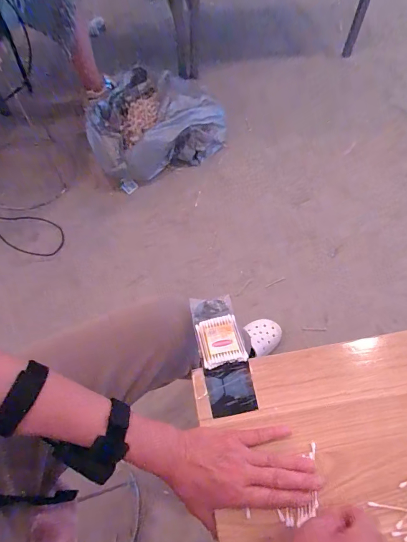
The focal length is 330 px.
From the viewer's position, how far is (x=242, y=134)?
1.408 metres

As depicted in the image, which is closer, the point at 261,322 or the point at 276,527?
the point at 276,527

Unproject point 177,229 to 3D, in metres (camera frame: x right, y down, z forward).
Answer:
(-0.089, -0.131, 1.195)

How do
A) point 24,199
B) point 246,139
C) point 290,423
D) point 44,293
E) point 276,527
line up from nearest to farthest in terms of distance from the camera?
point 276,527 < point 290,423 < point 44,293 < point 24,199 < point 246,139

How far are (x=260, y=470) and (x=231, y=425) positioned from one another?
0.065 m

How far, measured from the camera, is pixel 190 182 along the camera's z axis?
1.290 m

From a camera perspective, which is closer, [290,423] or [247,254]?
[290,423]

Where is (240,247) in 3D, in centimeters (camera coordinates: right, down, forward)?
(13.3, -6.8, 116.8)

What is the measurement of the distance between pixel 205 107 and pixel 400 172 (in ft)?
2.629

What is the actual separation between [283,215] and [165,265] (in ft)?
1.558

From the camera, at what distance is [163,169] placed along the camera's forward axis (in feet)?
4.225

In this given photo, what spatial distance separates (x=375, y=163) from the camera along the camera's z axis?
4.501 feet

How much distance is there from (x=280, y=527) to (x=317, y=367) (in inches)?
7.73

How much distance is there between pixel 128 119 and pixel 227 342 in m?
1.182

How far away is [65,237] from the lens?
1162mm

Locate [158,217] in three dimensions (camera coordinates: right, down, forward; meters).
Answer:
(-0.155, -0.174, 1.219)

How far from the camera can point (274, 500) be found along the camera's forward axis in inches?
13.16

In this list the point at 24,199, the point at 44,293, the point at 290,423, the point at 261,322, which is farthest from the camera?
the point at 24,199

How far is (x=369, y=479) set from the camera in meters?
0.355

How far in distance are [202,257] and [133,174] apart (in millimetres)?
412

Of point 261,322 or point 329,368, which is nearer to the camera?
point 329,368

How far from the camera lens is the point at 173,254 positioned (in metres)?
1.152

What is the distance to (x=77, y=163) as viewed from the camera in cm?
135.5
